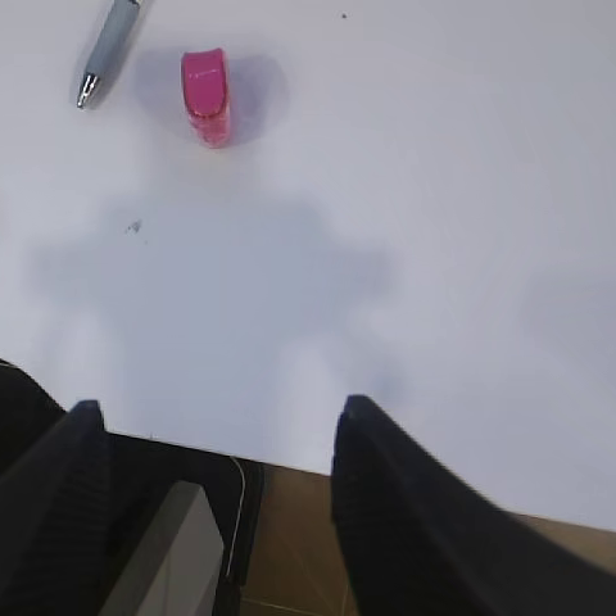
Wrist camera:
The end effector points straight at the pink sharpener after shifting 0 mm left and 37 mm up.
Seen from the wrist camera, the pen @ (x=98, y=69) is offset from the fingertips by 51 mm left.
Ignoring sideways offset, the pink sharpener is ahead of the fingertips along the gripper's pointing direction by 173 mm.
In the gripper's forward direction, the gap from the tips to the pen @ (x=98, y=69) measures 213 mm.
